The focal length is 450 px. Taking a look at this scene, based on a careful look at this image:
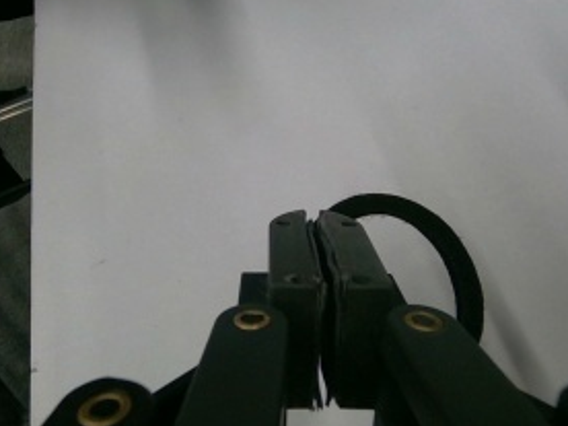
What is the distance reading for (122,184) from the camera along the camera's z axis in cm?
19.7

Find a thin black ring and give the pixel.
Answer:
[445,243]

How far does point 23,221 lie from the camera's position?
0.29 metres

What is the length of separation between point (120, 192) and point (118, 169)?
1.3 cm

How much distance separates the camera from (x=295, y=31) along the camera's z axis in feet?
0.71

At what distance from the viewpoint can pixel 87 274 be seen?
179 mm

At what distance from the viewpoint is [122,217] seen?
0.620ft

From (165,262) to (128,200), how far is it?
0.04m

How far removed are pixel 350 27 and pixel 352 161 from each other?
0.07 metres

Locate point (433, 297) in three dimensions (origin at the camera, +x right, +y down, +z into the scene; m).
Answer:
(0.048, 0.027, 0.147)

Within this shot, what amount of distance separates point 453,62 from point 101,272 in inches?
6.70

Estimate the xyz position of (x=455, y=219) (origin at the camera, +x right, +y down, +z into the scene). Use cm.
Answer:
(6.0, 0.2, 16.0)

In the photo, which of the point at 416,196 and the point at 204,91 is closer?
the point at 416,196

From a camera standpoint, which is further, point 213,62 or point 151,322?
point 213,62

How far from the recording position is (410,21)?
206 mm

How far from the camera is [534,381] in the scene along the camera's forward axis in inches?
5.24

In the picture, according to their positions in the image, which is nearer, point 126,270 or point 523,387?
point 523,387

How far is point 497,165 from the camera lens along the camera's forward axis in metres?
0.17
